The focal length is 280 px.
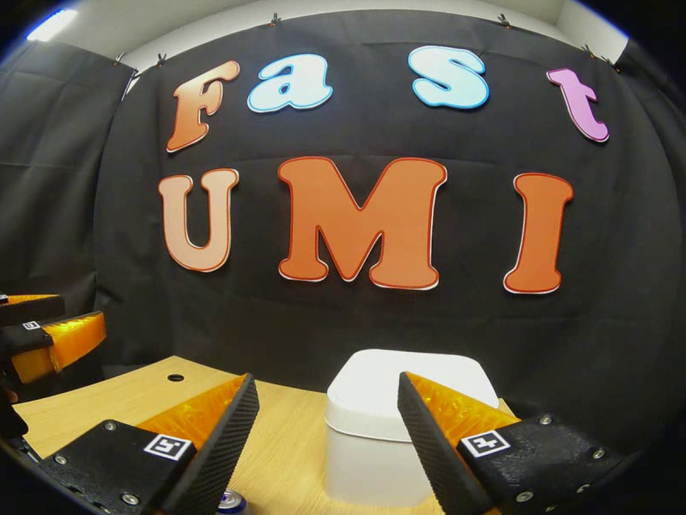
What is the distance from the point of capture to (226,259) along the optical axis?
62.1 centimetres

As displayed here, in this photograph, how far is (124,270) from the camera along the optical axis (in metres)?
0.652

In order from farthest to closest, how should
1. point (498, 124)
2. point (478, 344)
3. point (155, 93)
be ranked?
point (155, 93) > point (478, 344) > point (498, 124)

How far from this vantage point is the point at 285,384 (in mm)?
671

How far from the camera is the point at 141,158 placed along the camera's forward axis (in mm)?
619

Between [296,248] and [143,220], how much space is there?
1.663 feet

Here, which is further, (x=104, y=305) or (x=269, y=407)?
(x=104, y=305)

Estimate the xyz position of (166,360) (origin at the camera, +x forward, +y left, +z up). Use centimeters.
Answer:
(69.9, 56.4, -37.8)

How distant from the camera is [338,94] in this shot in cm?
50.7

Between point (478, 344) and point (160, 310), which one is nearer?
point (478, 344)

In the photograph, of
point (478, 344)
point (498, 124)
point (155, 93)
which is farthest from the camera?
point (155, 93)

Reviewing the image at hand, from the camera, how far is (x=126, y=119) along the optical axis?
1.924 feet

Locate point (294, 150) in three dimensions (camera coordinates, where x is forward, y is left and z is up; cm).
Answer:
(53.9, 9.8, 25.6)

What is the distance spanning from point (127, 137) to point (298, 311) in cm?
81.5

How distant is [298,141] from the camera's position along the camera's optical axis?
535 millimetres

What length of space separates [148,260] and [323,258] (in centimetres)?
56.2

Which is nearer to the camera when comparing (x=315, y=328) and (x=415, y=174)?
(x=415, y=174)

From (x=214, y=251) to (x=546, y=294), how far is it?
0.778 metres

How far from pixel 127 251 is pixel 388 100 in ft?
2.780

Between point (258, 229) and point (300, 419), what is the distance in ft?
1.614

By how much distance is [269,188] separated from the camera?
22.00 inches

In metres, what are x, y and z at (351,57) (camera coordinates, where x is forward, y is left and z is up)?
(0.487, -0.031, 0.534)

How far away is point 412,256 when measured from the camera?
0.518 m
